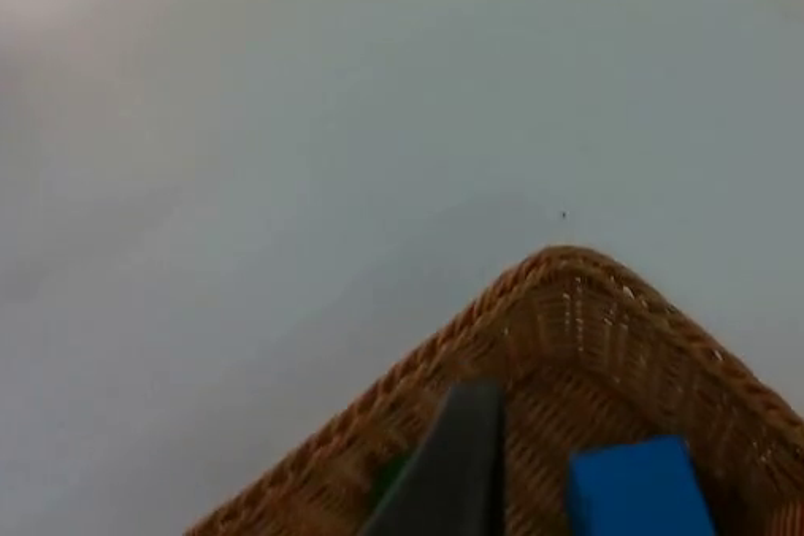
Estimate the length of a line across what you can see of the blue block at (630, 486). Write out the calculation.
Physical span ≈ 5.4 cm
Endpoints: (568, 486), (696, 486)
Span in the image = 696 - 568 = 128 px
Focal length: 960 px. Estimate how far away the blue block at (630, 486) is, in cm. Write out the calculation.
Depth = focal length · physical span / span in the image = 960 · 5.4 / 128 = 40.5 cm
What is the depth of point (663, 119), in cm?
61.7
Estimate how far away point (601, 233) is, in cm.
56.3
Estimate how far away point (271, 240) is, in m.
0.558
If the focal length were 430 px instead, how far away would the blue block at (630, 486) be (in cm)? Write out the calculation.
Depth = focal length · physical span / span in the image = 430 · 5.4 / 128 = 18.1 cm
